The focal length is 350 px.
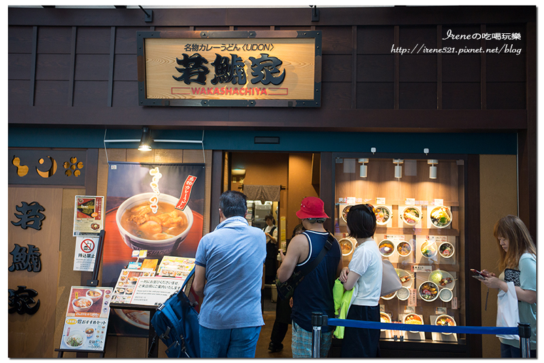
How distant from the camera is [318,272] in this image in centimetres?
285

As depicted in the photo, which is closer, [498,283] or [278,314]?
[498,283]

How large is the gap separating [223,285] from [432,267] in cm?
269

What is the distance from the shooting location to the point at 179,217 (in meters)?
3.97

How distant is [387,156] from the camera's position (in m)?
3.99

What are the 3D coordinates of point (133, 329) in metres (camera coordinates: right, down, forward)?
(-1.51, 1.61, 3.87)

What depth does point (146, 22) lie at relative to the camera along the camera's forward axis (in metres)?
3.95

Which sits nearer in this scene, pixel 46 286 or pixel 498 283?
pixel 498 283

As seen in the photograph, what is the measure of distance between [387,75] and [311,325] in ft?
8.81

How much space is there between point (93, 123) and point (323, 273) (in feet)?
9.67

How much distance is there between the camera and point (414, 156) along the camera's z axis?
3.97 m

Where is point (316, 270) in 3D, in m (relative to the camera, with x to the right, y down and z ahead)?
(0.36, 0.71, 2.85)

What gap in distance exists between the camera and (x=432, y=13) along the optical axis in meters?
3.81

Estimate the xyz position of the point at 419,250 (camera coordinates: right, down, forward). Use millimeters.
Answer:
(1696, 799, 4082)

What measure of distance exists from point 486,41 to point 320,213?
272 cm

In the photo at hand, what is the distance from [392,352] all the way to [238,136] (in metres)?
2.91

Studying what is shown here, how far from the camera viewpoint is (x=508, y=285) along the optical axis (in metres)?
2.62

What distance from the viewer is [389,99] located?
383 cm

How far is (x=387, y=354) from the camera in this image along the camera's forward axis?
3.83 meters

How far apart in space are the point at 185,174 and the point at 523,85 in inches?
149
